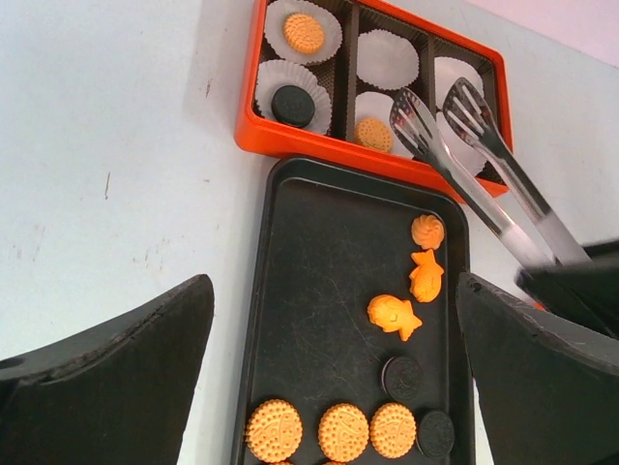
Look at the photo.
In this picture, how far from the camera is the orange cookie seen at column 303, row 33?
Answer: About 47.0 centimeters.
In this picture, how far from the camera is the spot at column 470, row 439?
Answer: About 40.1 centimeters.
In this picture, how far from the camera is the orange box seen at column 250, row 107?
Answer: About 37.7 centimeters.
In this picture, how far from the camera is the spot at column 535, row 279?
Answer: About 26.2 centimeters.
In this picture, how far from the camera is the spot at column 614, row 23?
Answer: About 64.6 centimeters.
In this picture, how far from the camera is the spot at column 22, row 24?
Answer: About 38.4 centimeters.
